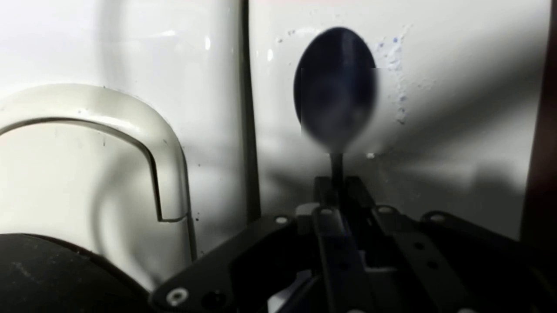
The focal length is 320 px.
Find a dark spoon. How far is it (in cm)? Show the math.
Pixel: (335, 87)
Endpoints: (294, 98), (366, 122)
Size in pixels = √((366 − 294)² + (122 − 98)²) = 76 px
Actual size ≈ 3.7 cm
Distance from the camera = focal length × actual size / size in pixels = 320 × 3.7 / 76 = 15.6 cm
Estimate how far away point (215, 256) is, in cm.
9.9
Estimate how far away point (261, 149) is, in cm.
16.2
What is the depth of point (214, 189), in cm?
16.2
